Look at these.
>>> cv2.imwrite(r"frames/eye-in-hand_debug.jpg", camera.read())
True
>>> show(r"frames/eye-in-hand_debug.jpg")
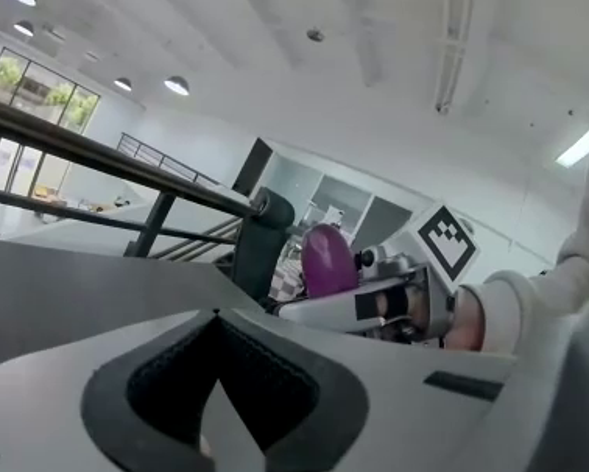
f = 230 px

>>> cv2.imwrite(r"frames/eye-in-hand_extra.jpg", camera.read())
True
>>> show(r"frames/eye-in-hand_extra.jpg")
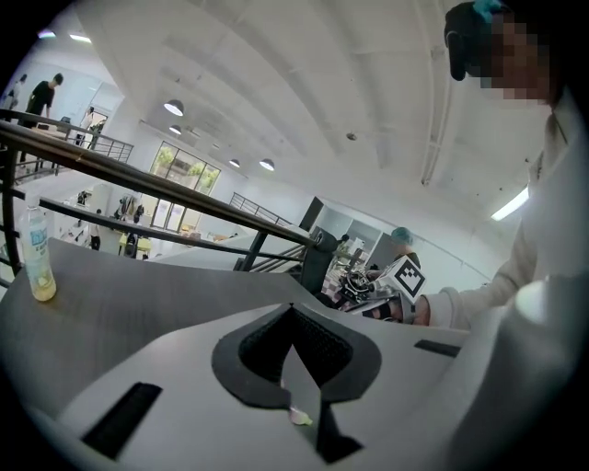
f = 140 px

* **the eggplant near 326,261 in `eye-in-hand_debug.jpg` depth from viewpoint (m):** 0.20
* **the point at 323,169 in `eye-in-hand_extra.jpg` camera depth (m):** 4.13
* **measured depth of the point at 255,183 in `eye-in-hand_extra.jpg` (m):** 6.35
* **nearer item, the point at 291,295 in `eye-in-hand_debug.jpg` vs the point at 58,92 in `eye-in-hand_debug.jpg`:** point at 291,295 in `eye-in-hand_debug.jpg`
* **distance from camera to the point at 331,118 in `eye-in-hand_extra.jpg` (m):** 2.58
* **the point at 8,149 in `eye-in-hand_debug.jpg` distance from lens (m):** 2.72
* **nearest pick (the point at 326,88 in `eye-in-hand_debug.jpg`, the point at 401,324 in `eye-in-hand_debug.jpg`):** point at 401,324 in `eye-in-hand_debug.jpg`
